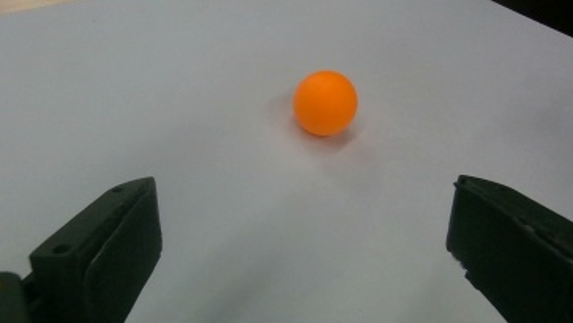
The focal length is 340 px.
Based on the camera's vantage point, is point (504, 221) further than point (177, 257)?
No

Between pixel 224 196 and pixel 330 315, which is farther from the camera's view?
pixel 224 196

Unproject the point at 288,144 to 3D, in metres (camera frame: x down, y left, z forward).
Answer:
(-0.011, -0.001, 0.213)

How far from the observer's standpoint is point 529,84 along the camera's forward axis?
31.2 cm

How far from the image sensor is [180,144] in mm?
197

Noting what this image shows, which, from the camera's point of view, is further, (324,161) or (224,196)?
(324,161)

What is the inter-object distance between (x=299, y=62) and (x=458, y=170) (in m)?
0.14

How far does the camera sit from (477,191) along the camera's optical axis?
73 mm

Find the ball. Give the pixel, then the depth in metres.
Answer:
(324,103), 0.199 metres

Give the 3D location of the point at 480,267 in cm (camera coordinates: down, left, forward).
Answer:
(2.1, -3.9, 7.0)

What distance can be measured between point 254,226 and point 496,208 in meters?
0.12

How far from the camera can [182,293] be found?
5.66 inches

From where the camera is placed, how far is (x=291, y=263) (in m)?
0.16

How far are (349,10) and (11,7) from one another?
0.31 meters

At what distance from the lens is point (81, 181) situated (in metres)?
0.17

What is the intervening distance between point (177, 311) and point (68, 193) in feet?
0.27

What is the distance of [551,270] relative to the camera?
0.06m

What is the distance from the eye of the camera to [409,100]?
266 millimetres
